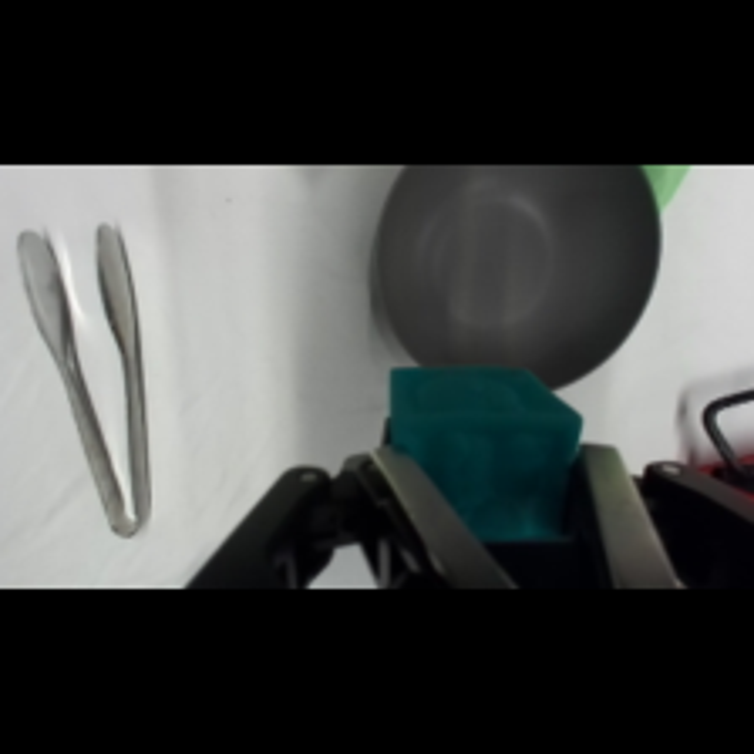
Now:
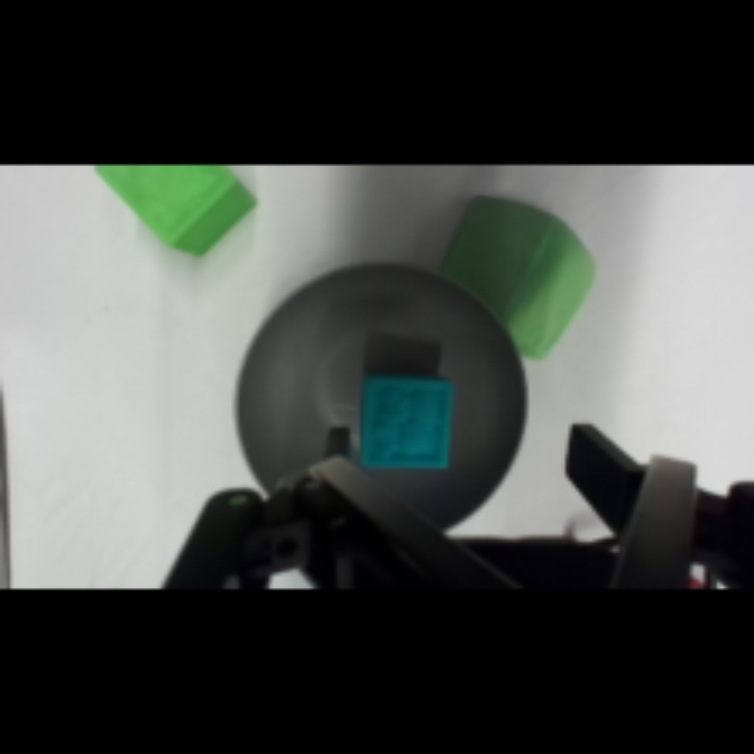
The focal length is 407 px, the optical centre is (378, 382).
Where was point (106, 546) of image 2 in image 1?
[235, 440]
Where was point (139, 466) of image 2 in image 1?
[264, 358]
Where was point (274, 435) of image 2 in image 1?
[402, 308]
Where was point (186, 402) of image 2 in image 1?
[306, 292]
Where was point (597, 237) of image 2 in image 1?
out of view
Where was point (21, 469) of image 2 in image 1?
[156, 367]
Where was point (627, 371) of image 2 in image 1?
[741, 237]
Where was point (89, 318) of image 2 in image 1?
[212, 212]
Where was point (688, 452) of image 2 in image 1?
out of view
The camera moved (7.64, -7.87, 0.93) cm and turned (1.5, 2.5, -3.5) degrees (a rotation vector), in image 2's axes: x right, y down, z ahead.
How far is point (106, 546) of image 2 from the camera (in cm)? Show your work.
Match in image 1: (235, 440)
Lens distortion: small
With the camera's turn undone = (235, 440) rotated by (-1.5, -2.5, 3.5) degrees = (210, 442)
Parallax in x = 210 - 106 = 104 px
Pixels from centre = 210 - 378 = -168 px
Depth = (focal length · move right - pixels from centre · move ahead) / parallax = (407 · 7.64 - (-168) · 0.93) / 104 = (3109.48 - (-156.24)) / 104 = 3265.72 / 104 = 31.4 cm
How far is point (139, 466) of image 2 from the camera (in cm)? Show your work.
Match in image 1: (264, 358)
Lens distortion: small
With the camera's turn undone = (264, 358) rotated by (-1.5, -2.5, 3.5) degrees = (246, 361)
Parallax in x = 246 - 139 = 107 px
Pixels from centre = 246 - 378 = -132 px
Depth = (focal length · move right - pixels from centre · move ahead) / parallax = (407 · 7.64 - (-132) · 0.93) / 107 = (3109.48 - (-122.76)) / 107 = 3232.24 / 107 = 30.2 cm
